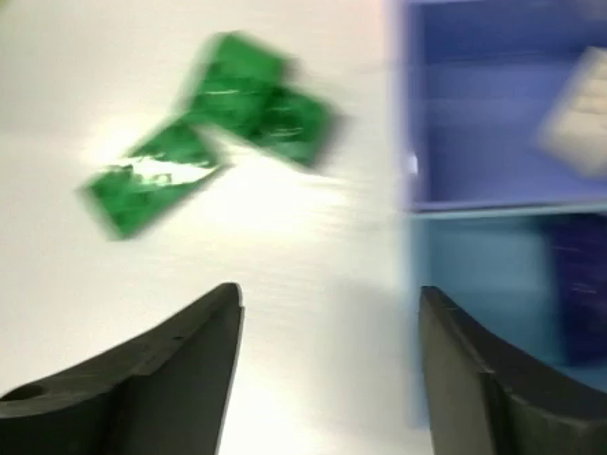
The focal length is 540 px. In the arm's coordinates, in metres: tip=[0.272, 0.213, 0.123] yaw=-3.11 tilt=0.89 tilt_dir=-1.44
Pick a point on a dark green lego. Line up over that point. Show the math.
Dark green lego: at (173, 164)
Going straight down, the gripper lands at: (365, 272)
Gap right in the picture ≈ -0.092 m
Gap up in the picture ≈ 0.051 m
Picture right, in the arm's axes = (cos(yaw), sin(yaw)) = (cos(-3.11), sin(-3.11)) = (-1.000, -0.032)
Picture up, in the arm's axes = (-sin(yaw), cos(yaw)) = (0.032, -1.000)
Move = gap right × picture right + gap up × picture up = -0.092 × (-1.000, -0.032) + 0.051 × (0.032, -1.000) = (0.094, -0.048) m
Goal = tip + move = (0.272, 0.213) + (0.094, -0.048) = (0.366, 0.165) m
Distance to move = √(0.094² + (-0.048)²) = 0.106 m
Lined up to begin with (within 0.02 m)? 0.106 ≥ 0.02, so no
